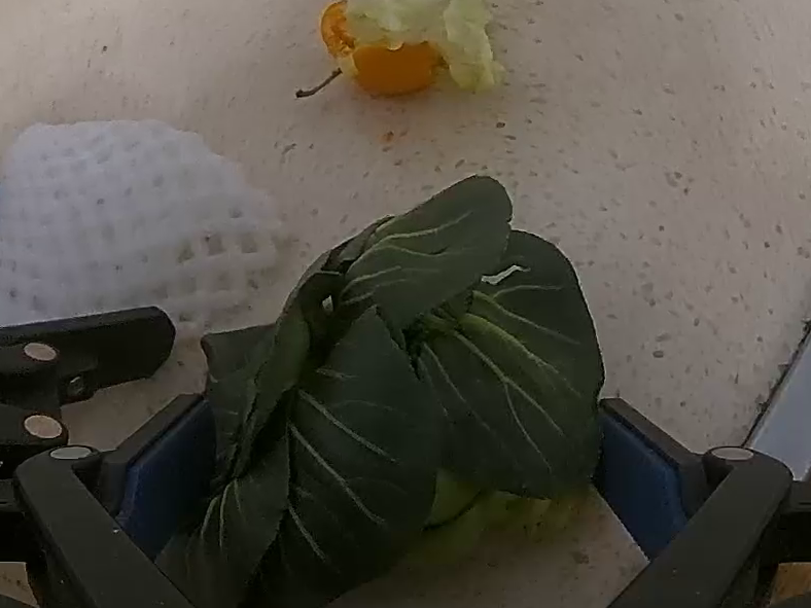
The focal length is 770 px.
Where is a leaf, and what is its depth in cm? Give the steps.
Location: (513, 367)
Edge pixels: (485, 277), (547, 498)
Size in the image = sqrt((547 - 485)^2 + (498 - 277)^2) = 230 px
True size ≈ 3.7 cm
Depth = focal length * true size / size in the image = 770 * 3.7 / 230 = 12.4 cm
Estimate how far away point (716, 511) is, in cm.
7.8
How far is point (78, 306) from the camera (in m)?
0.188
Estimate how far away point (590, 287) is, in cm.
18.1
